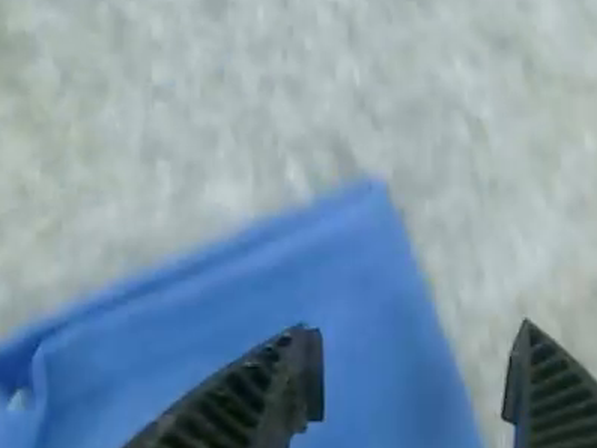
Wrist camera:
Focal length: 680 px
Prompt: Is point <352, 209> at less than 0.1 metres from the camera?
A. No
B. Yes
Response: A. No

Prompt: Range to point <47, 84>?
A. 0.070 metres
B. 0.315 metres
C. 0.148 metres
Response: C. 0.148 metres

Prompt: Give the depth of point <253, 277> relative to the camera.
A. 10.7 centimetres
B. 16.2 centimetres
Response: B. 16.2 centimetres

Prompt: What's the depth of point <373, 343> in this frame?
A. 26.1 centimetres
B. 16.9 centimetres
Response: B. 16.9 centimetres

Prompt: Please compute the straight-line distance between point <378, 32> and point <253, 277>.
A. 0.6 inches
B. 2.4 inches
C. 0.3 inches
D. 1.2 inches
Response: B. 2.4 inches

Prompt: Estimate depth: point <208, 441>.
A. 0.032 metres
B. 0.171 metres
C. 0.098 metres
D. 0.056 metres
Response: C. 0.098 metres

